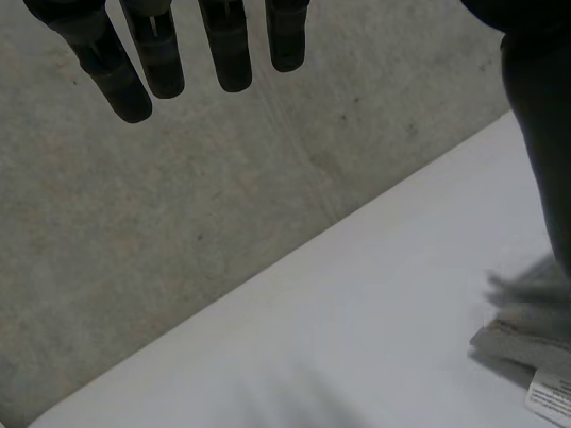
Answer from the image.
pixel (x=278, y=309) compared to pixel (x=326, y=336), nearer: pixel (x=326, y=336)
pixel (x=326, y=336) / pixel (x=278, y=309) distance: 11.2 cm
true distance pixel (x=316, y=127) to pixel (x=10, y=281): 50.2 cm
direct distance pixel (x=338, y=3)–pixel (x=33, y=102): 48.7 cm
